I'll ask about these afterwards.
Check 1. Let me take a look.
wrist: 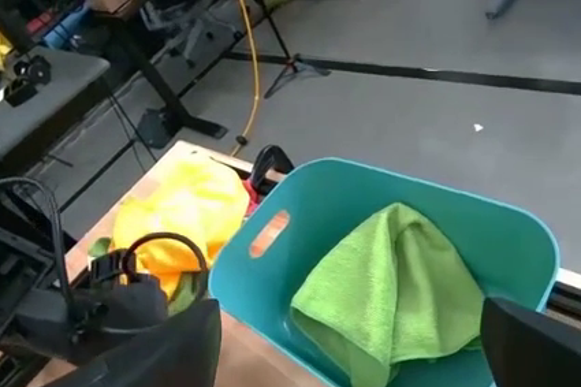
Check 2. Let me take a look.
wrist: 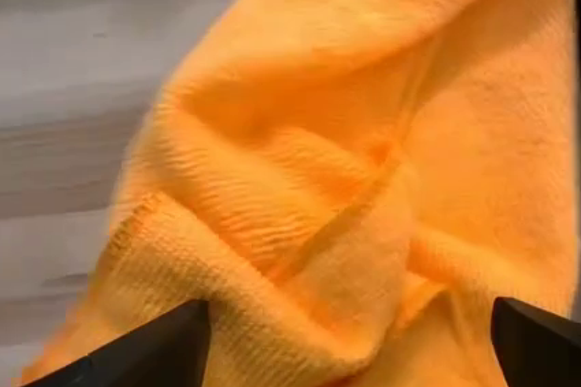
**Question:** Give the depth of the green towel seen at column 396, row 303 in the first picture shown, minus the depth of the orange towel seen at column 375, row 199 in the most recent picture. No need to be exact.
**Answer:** 26 centimetres

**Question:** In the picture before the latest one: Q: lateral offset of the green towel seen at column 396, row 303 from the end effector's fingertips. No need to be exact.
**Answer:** 6 centimetres right

